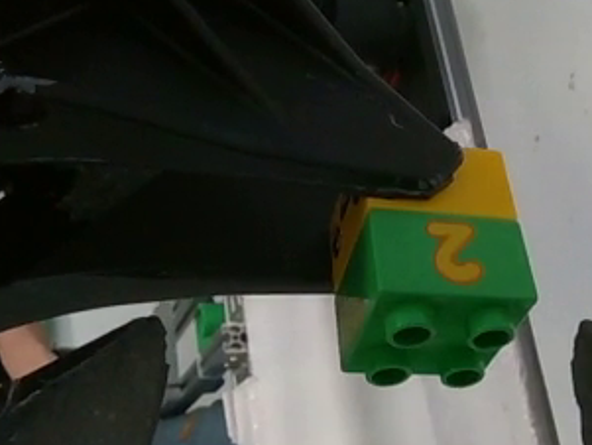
Range to the green brick at 437,286? No need to be exact. Don't use digits.
Answer:
One hundred thirty-eight millimetres
Range to the surface at 225,188? No need to be exact. Don't use digits.
Answer:
One hundred eighty-six millimetres
Range to the surface at 242,442? No need to be exact. Don't use digits.
Answer:
Nine hundred thirty-eight millimetres
Range to the surface at 364,144? No need to be exact. Don't use digits.
Answer:
One hundred forty-seven millimetres
Range to the surface at 545,442? No need to be exact. Don't use digits.
Answer:
Four hundred thirteen millimetres
